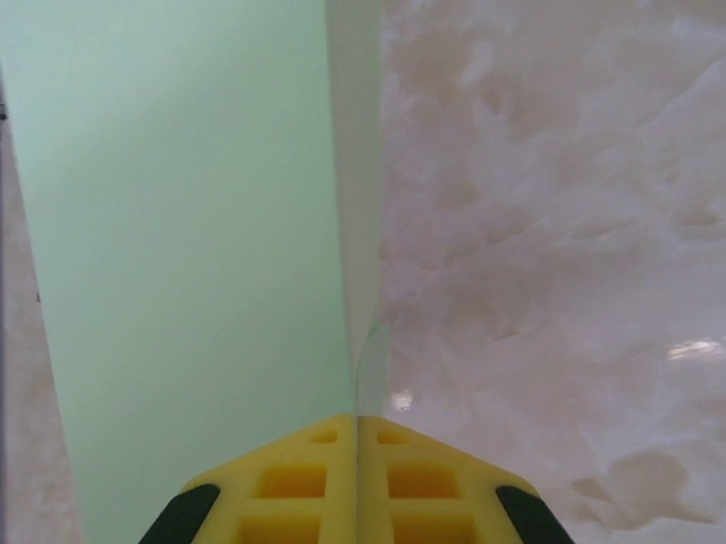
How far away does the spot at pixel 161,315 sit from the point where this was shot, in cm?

12.3 cm

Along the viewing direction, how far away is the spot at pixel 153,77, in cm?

11.2 cm

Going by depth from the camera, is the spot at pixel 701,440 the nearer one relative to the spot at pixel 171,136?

no

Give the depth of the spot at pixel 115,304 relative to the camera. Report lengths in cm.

12.4 cm

